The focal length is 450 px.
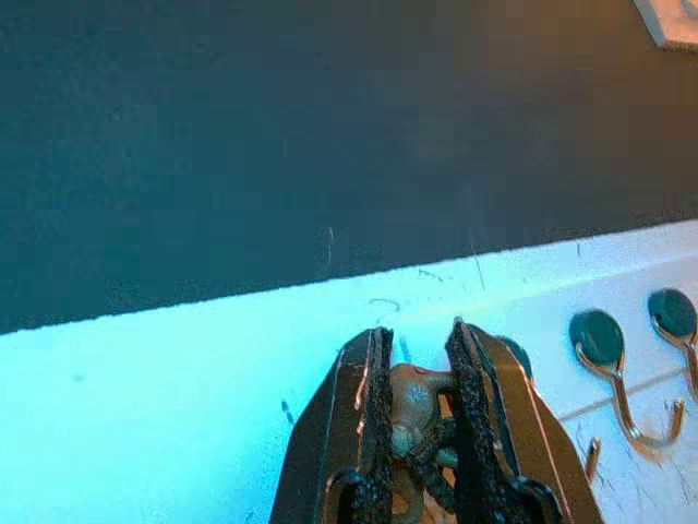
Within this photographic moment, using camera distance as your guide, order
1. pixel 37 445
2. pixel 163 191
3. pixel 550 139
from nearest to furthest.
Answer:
1. pixel 37 445
2. pixel 163 191
3. pixel 550 139

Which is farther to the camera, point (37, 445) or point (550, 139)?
point (550, 139)

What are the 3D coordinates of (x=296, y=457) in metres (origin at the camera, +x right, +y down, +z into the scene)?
(-0.009, 0.033, 0.074)

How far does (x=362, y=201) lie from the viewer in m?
0.15

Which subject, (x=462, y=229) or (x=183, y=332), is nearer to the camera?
(x=183, y=332)

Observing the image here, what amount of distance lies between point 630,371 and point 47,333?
18.3 cm

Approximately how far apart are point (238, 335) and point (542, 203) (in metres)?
0.13

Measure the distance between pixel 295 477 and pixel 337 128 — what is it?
11.9 cm

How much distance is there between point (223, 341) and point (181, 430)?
2.3 centimetres

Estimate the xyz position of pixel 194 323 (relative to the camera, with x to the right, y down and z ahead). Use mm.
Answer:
(-41, 16, 115)

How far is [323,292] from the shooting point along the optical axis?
132mm

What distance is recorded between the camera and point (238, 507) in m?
0.10

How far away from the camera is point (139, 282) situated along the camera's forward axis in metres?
0.12

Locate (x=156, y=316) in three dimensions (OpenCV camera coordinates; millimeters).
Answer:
(-50, 14, 113)

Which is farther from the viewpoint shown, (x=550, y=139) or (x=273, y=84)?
(x=550, y=139)

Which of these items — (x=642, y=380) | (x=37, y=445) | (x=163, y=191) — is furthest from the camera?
(x=642, y=380)

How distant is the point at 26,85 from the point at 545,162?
7.37 inches

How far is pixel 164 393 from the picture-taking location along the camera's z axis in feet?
0.35

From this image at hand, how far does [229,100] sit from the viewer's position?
0.476 ft

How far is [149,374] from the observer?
0.11m

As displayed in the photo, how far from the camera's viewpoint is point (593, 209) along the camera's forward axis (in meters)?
0.19

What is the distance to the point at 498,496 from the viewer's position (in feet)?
0.23
